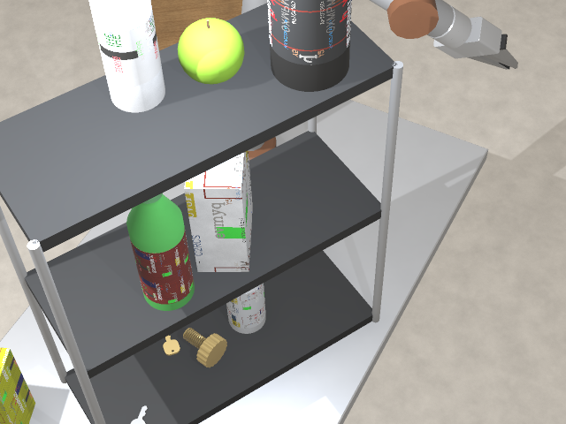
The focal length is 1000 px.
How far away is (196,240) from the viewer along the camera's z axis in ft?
3.968

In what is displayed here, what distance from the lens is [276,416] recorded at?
56.61 inches

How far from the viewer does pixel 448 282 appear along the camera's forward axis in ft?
8.767

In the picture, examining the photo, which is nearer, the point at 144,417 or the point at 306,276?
the point at 144,417

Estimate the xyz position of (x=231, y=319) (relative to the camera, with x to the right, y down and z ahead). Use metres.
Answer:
(-0.077, 0.160, 1.491)

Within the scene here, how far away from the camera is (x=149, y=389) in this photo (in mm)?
1451

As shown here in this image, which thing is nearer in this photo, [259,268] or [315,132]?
[259,268]

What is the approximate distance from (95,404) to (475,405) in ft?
4.675

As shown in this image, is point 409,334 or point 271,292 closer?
point 271,292

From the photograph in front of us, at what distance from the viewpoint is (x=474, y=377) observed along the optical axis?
249.5cm

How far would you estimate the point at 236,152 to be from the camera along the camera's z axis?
105.7cm

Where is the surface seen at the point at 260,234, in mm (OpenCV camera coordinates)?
(-29, 29, 1296)

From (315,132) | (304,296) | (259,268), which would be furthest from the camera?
(304,296)

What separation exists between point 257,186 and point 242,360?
0.286 m

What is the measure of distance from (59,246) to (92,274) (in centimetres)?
156.2

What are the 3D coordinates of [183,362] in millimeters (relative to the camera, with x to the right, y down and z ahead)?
(-147, 222, 1476)

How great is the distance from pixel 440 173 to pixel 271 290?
37.8 centimetres

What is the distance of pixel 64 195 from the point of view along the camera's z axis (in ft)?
3.318

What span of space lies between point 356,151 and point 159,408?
1.918 ft

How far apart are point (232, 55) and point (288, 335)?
565mm

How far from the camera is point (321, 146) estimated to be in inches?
54.65

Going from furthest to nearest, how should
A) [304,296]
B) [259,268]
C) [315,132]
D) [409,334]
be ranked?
[409,334], [304,296], [315,132], [259,268]

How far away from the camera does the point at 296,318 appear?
1518 mm
